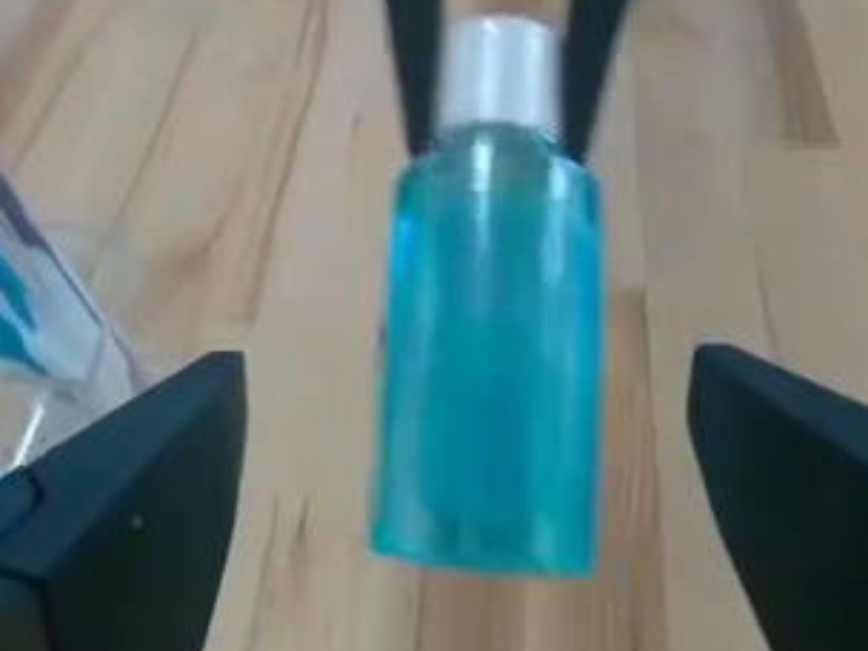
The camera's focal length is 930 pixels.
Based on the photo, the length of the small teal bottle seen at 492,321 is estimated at 9.1 cm.
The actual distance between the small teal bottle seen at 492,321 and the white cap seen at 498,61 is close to 4.5 cm.
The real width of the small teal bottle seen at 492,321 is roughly 3.5 cm.
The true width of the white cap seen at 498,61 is 2.0 cm.
